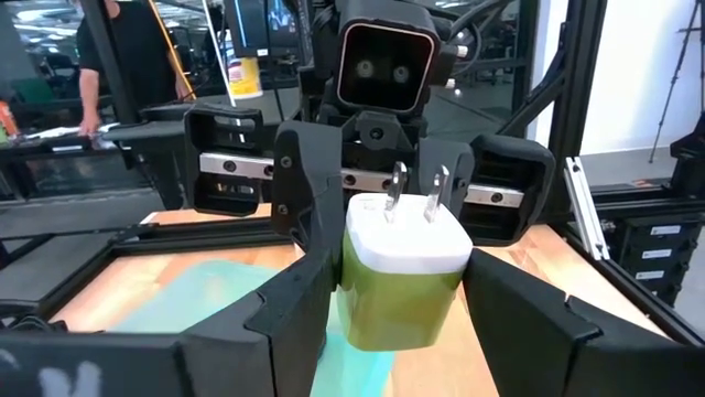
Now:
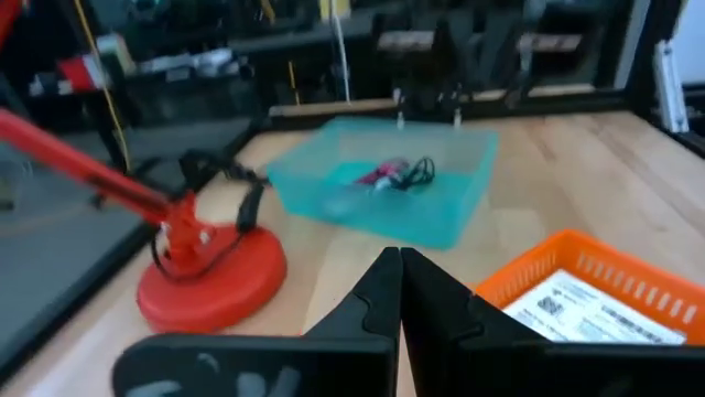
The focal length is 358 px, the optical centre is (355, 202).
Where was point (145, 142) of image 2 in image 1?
[37, 215]
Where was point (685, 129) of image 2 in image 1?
[606, 256]
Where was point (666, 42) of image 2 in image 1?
[573, 160]
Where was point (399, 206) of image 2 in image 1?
out of view
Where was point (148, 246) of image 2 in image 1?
out of view
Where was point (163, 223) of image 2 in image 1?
out of view
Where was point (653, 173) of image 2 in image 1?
hidden
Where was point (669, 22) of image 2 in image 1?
[573, 140]
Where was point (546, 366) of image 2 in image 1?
on the gripper
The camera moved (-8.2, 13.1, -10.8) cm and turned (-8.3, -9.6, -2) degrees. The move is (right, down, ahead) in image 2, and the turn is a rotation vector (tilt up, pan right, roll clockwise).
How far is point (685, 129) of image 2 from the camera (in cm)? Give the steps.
In image 1: (606, 256)
Lens distortion: small
Corrected for the turn = (606, 256) rotated by (8.3, 9.6, 2) degrees = (702, 219)
Parallax in y = 219 - 129 = 90 px
Pixels from centre = 219 - 202 = 17 px
Depth = (focal length * move down - pixels from centre * move ahead) / parallax = (358 * 13.1 - 17 * (-10.8)) / 90 = (4689.8 - (-183.6)) / 90 = 4873.4 / 90 = 54.1 cm
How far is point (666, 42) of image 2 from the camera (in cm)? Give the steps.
In image 1: (573, 160)
Lens distortion: small
Corrected for the turn = (573, 160) rotated by (8.3, 9.6, 2) degrees = (677, 107)
Parallax in y = 107 - 42 = 65 px
Pixels from centre = 107 - 202 = -95 px
Depth = (focal length * move down - pixels from centre * move ahead) / parallax = (358 * 13.1 - (-95) * (-10.8)) / 65 = (4689.8 - 1026) / 65 = 3663.8 / 65 = 56.4 cm
